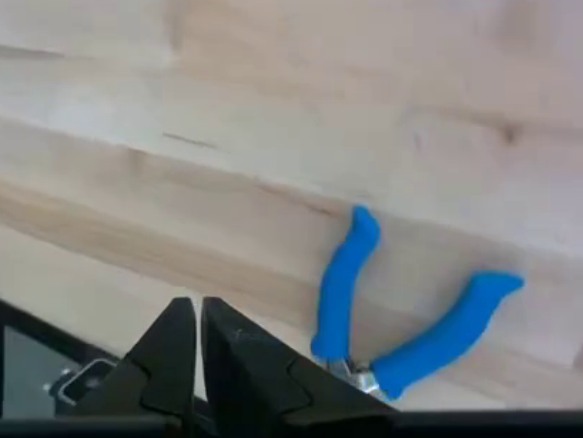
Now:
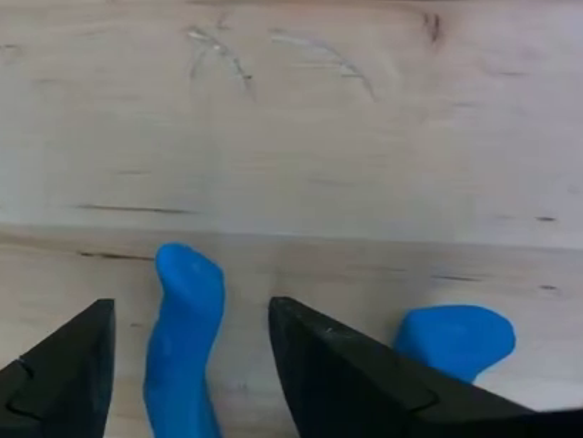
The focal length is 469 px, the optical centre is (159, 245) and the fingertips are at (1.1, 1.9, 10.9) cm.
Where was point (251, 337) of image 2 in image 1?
[389, 274]
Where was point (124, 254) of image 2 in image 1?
[332, 212]
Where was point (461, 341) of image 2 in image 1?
[496, 282]
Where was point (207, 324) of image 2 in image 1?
[367, 250]
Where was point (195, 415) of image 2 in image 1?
[344, 308]
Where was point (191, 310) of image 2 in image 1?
[362, 240]
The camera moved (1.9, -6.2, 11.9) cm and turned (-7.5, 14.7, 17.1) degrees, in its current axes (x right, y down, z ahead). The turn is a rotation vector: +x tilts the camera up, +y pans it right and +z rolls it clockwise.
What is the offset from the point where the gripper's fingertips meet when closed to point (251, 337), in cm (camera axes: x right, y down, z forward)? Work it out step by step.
In image 1: (389, 274)
Lens distortion: small
Without the rotation = (389, 274) rotated by (7.5, -14.7, -17.1) degrees = (246, 166)
Shift in y = 166 - 337 = -171 px
Pixels from centre = 166 - 245 = -79 px
Depth = (focal length * move down - pixels from centre * move ahead) / shift = (469 * (-6.2) - (-79) * 11.9) / (-171) = (-2907.8 - (-940.1)) / (-171) = -1967.7 / (-171) = 11.5 cm
Right of the camera = (x - centre x) * depth / focal length = (251 - 159) * 11.5 / 469 = 2.3 cm
Down from the camera = (y - centre y) * depth / focal length = (337 - 245) * 11.5 / 469 = 2.3 cm
Offset = (right, down, depth) - fingertips = (2.3, 2.3, 11.5) - (1.1, 1.9, 10.9) = (1.2, 0.4, 0.6) cm
Between the fingers? yes
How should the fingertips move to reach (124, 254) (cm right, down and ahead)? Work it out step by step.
In image 1: (332, 212)
Lens distortion: small
Without the rotation = (332, 212) rotated by (7.5, -14.7, -17.1) degrees = (183, 123)
Shift in y = 123 - 254 = -131 px
Pixels from centre = 123 - 245 = -122 px
Depth = (focal length * move down - pixels from centre * move ahead) / shift = (469 * (-6.2) - (-122) * 11.9) / (-131) = (-2907.8 - (-1451.8)) / (-131) = -1456 / (-131) = 11.1 cm
Right of the camera = (x - centre x) * depth / focal length = (124 - 159) * 11.1 / 469 = -0.8 cm
Down from the camera = (y - centre y) * depth / focal length = (254 - 245) * 11.1 / 469 = 0.2 cm
Offset = (right, down, depth) - fingertips = (-0.8, 0.2, 11.1) - (1.1, 1.9, 10.9) = (-1.9, -1.7, 0.2) cm
Between the fingers? maybe
